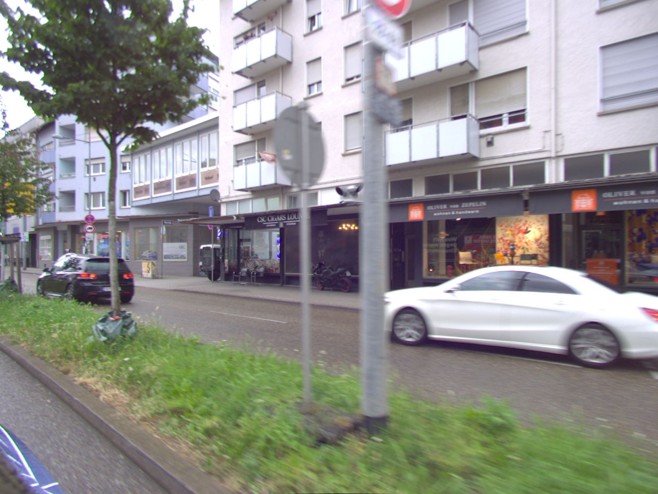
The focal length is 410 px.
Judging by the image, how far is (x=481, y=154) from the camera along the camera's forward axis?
13.3m

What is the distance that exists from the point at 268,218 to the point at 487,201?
8772 mm

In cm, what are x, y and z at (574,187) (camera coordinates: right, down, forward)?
(585, -137, 959)

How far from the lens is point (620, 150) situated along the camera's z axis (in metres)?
10.9

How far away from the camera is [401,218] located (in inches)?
497

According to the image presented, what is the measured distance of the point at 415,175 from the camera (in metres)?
14.8

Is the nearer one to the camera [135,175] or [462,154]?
[462,154]

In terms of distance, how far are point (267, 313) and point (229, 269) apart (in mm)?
11367

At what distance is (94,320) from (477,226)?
16.0 metres

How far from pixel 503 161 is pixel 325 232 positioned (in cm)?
764

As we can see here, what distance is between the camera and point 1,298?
9.80m

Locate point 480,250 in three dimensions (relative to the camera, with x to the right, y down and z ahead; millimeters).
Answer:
(6481, 122, 17278)

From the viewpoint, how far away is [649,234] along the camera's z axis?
1250 cm

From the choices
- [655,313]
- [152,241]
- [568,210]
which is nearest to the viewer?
[655,313]

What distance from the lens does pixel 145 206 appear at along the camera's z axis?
29.2 meters

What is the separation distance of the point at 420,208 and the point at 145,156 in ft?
78.5

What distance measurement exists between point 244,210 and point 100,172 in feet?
65.6

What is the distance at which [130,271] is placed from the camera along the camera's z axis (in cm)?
1214

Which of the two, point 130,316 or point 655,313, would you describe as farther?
point 130,316

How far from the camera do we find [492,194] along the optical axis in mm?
10833

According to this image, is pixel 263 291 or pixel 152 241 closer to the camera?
pixel 263 291

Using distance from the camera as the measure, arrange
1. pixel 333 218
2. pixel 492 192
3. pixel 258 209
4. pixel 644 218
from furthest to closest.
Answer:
pixel 258 209 → pixel 333 218 → pixel 644 218 → pixel 492 192

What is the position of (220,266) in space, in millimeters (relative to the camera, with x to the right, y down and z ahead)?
(-6040, 1032, 23065)
